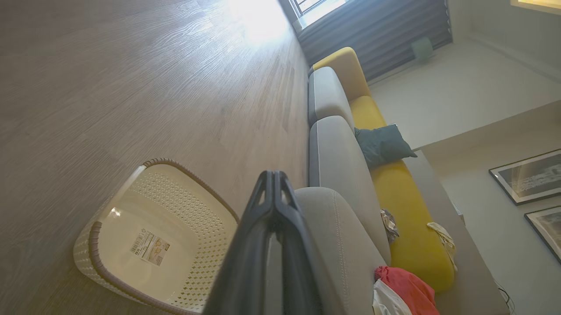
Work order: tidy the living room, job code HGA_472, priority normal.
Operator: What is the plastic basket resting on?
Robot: The basket is resting on the wooden floor.
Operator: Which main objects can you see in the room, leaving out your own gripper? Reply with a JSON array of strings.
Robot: ["basket", "sofa", "pillow", "red cloth", "framed pictures", "curtain"]
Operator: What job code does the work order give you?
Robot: HGA_472
Operator: From this vantage point, how far off is the clothing at 401,291?
Robot: Depth: 21.7 inches.
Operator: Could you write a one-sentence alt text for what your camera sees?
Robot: A tilted view from a robot gripper shows a living room with a grey and yellow sofa and a cream basket on the floor.
Operator: Any idea how far the dark teal pillow at 384,145 is from the clothing at 401,291?
Robot: Estimated: 60.8 inches.
Operator: How far away from the viewer does point 117,58 sit?
Robot: It's roughly 22.1 inches from the lens.
Operator: depth of point 52,89
Robot: It's 16.2 inches away.
